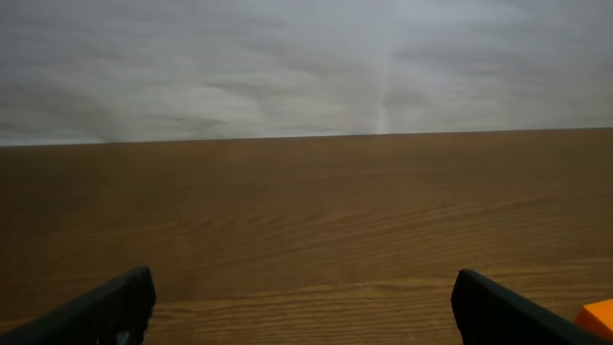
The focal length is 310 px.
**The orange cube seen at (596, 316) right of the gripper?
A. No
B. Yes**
B

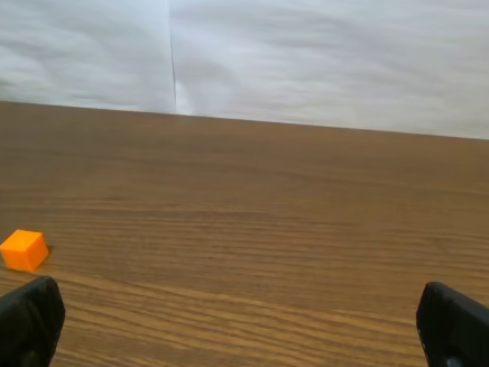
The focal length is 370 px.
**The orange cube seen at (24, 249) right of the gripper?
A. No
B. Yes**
A

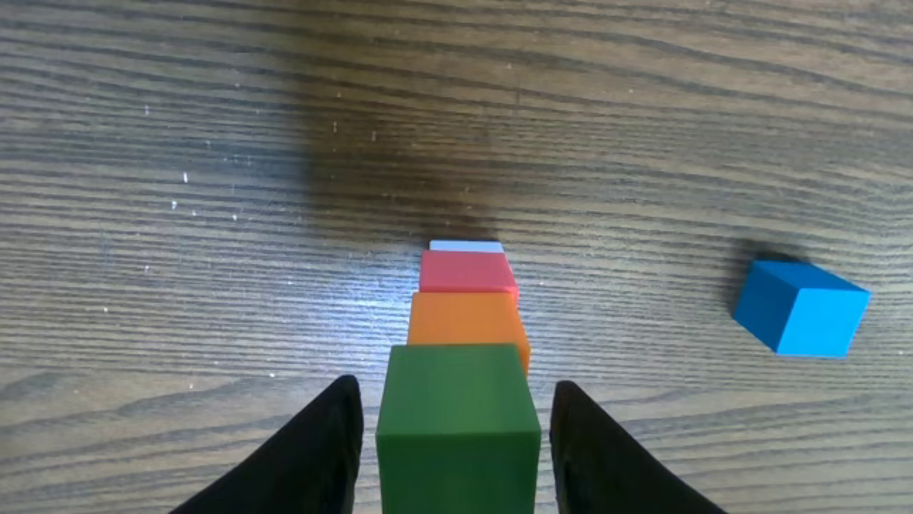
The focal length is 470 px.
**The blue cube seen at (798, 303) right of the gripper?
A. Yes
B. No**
A

